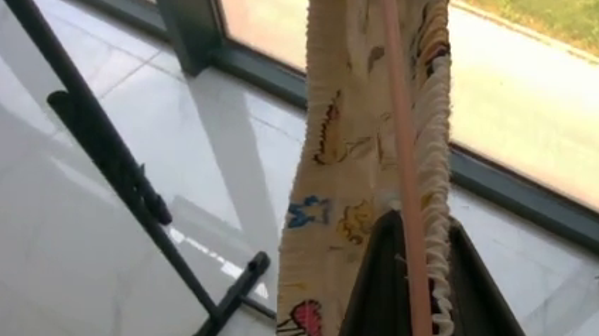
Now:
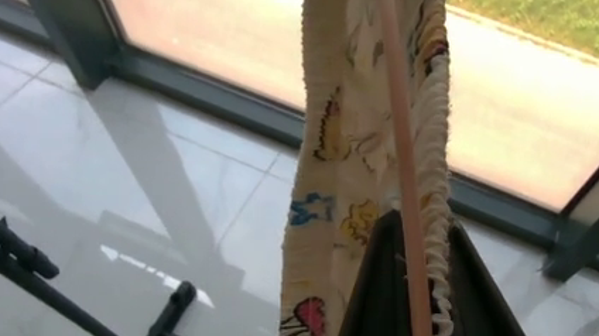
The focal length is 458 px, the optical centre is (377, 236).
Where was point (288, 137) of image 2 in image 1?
hidden
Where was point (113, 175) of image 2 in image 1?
[207, 152]
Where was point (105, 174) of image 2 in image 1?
[200, 151]
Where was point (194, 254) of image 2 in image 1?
[272, 229]
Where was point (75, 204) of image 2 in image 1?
[173, 174]
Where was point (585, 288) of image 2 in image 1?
out of view
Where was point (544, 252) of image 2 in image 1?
out of view
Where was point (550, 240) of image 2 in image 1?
out of view
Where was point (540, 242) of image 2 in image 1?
out of view
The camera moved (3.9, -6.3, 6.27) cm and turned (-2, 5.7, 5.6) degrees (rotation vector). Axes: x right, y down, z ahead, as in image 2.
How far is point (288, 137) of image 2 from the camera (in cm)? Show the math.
Same point in image 1: hidden, so can't triangulate
Estimated depth ≈ 105.8 cm
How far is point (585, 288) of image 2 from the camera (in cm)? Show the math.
Same point in image 1: out of view, so can't triangulate
Estimated depth ≈ 102.1 cm
